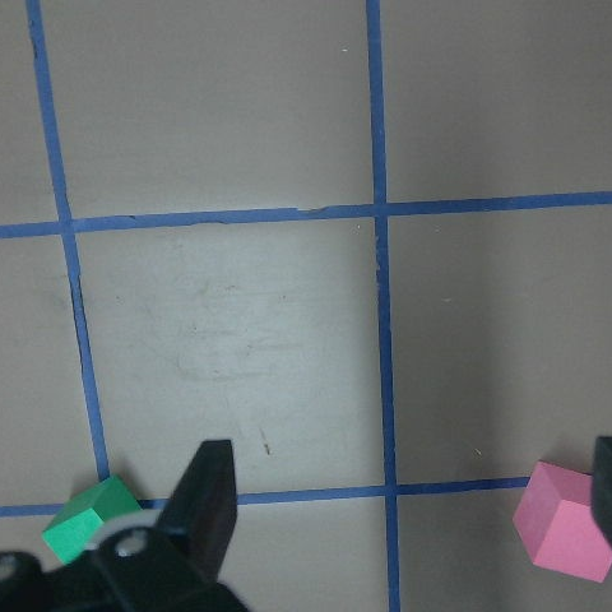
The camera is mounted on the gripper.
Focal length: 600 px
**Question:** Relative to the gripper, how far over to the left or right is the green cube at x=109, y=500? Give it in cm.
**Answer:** 22.6 cm to the left

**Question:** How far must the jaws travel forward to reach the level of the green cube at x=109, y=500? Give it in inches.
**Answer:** roughly 11.0 in

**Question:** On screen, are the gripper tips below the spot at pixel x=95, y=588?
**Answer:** no

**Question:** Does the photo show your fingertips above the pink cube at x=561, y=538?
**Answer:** yes

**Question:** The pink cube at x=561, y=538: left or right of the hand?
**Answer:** right

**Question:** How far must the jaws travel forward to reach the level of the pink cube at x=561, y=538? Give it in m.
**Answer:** roughly 0.266 m

